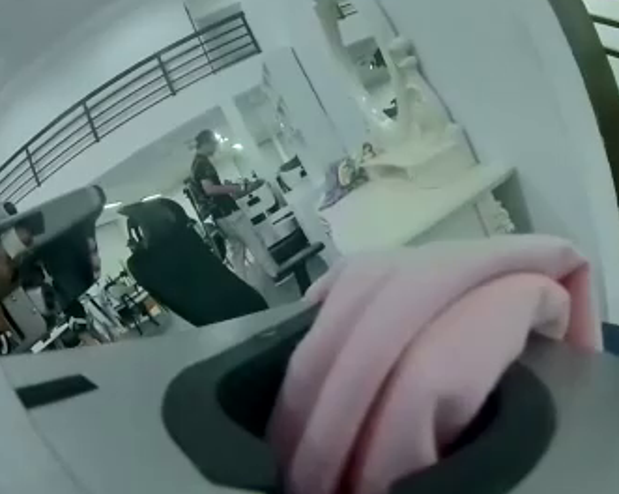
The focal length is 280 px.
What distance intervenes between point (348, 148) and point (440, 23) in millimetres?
1687

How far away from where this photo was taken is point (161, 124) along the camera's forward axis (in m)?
4.370

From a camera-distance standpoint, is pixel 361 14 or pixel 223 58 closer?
pixel 361 14

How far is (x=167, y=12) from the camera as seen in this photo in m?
3.981

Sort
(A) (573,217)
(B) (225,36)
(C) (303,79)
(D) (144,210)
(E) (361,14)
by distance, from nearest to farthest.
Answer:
(A) (573,217) → (E) (361,14) → (D) (144,210) → (C) (303,79) → (B) (225,36)

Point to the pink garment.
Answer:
(416,343)

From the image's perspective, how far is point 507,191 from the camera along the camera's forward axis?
0.633 metres

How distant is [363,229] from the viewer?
0.790 m

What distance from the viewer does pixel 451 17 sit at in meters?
0.452

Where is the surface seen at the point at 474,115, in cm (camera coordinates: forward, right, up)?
(59.2, 42.4, 32.6)

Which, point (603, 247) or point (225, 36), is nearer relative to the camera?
point (603, 247)

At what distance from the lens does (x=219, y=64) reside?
13.676 feet

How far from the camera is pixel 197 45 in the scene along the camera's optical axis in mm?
4047

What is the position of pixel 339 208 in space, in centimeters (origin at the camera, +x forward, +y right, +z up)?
(115.4, 12.0, 15.4)

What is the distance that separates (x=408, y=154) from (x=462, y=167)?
8.96 inches

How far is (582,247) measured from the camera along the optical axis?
491mm

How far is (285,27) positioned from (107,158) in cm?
435.3

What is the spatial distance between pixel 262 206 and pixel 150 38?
393.6 centimetres
